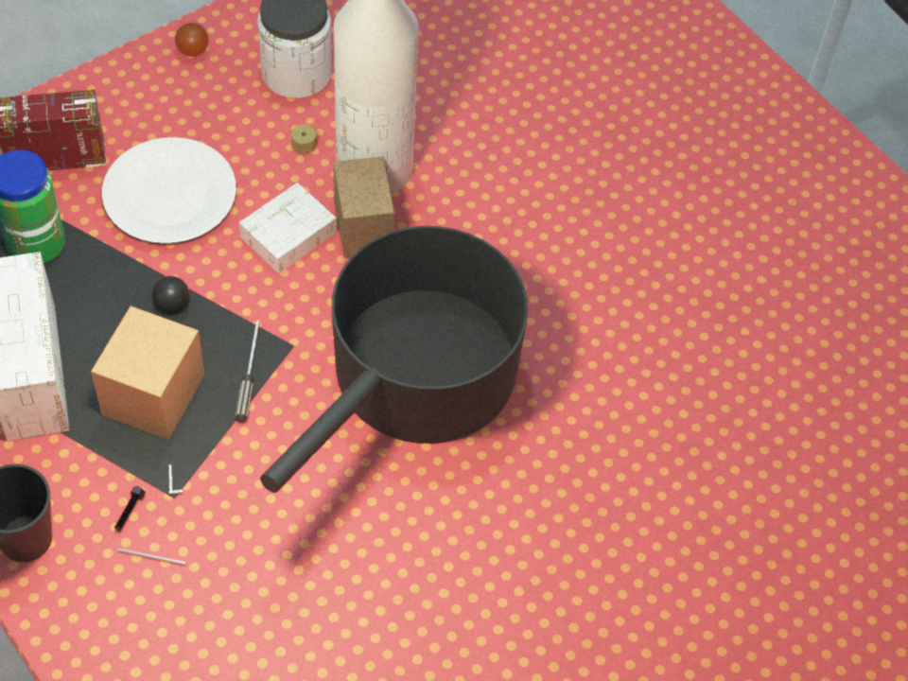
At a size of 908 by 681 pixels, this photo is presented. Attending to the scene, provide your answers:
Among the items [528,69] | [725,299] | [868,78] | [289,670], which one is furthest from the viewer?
[868,78]

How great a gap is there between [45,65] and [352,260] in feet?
4.873

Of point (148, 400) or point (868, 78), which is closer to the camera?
point (148, 400)

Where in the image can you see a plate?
(168, 190)

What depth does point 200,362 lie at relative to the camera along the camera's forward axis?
1.792 metres

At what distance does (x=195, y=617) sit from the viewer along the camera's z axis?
1.674 m

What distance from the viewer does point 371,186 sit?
73.84 inches

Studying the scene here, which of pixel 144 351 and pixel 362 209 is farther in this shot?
pixel 362 209

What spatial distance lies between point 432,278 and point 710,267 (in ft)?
1.038

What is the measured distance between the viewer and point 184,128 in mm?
2004

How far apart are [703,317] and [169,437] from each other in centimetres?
59.2

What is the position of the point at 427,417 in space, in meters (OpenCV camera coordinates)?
(-0.027, 0.078, 1.742)

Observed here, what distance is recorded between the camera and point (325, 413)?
1659 millimetres

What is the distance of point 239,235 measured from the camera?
1.925 m

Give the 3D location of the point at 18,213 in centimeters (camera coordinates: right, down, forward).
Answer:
(-45.6, -13.3, 180.4)

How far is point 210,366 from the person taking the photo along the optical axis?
182.9cm

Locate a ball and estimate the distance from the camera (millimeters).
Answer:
[191, 40], 2033 millimeters

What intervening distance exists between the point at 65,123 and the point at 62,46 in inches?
49.43

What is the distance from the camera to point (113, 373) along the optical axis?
1717 mm
